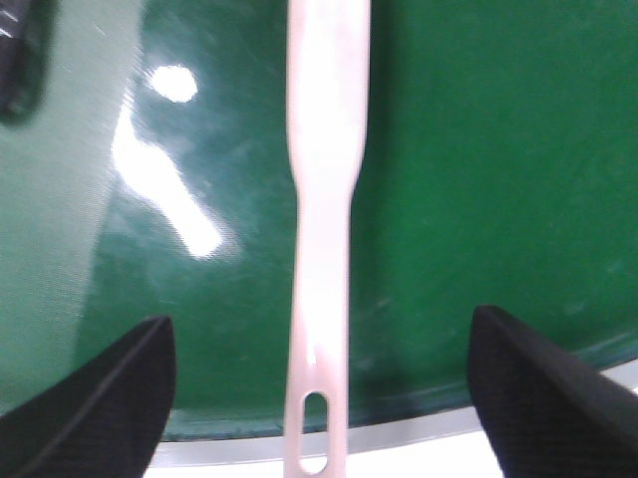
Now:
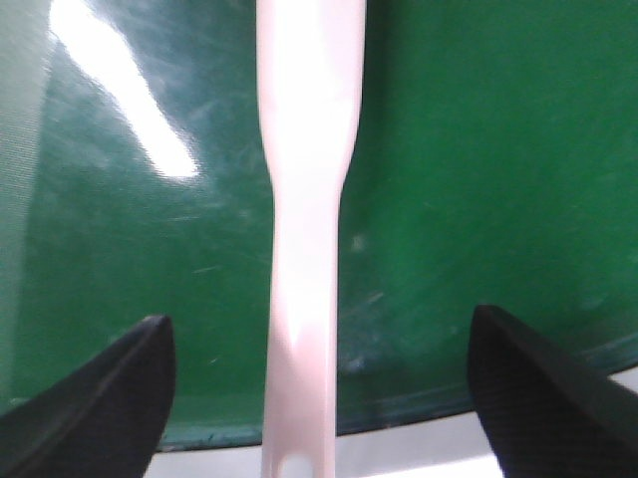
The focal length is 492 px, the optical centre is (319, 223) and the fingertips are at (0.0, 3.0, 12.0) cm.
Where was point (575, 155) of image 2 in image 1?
[548, 181]
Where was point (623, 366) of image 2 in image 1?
[610, 366]
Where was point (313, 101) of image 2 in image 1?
[329, 125]
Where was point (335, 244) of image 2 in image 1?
[347, 243]
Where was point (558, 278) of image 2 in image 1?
[543, 285]
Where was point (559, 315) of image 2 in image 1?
[548, 319]
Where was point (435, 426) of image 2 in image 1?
[435, 419]
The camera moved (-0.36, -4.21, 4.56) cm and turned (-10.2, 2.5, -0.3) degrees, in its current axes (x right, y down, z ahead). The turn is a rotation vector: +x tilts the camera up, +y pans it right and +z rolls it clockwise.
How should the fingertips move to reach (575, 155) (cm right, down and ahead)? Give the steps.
In image 1: (548, 181)
Lens distortion: small
Corrected for the turn = (548, 181) rotated by (10.2, -2.5, 0.3) degrees = (529, 93)
Parallax in y = 93 − 155 = -62 px
Pixels from centre = 93 − 223 = -130 px
Depth = (focal length × move down − pixels from centre × move ahead) ÷ parallax = (492 × (-4.21) − (-130) × 4.56) ÷ (-62) = (-2071.32 − (-592.8)) ÷ (-62) = -1478.52 ÷ (-62) = 23.8 cm
Right of the camera ≈ 12.2 cm
Down from the camera ≈ -3.2 cm
Offset = (right, down, depth) − fingertips = (12.2, -3.2, 23.8) − (0.0, 3.0, 12.0) = (12.2, -6.2, 11.8) cm
Between the fingers? no
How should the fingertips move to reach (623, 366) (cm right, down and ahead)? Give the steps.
In image 1: (610, 366)
Lens distortion: small
Corrected for the turn = (610, 366) rotated by (10.2, -2.5, 0.3) degrees = (572, 274)
Parallax in y = 274 − 366 = -92 px
Pixels from centre = 274 − 223 = 51 px
Depth = (focal length × move down − pixels from centre × move ahead) ÷ parallax = (492 × (-4.21) − 51 × 4.56) ÷ (-92) = (-2071.32 − 232.56) ÷ (-92) = -2303.88 ÷ (-92) = 25.0 cm
Right of the camera ≈ 15.3 cm
Down from the camera ≈ 7.3 cm
Offset = (right, down, depth) − fingertips = (15.3, 7.3, 25.0) − (0.0, 3.0, 12.0) = (15.3, 4.3, 13.0) cm
Between the fingers? no
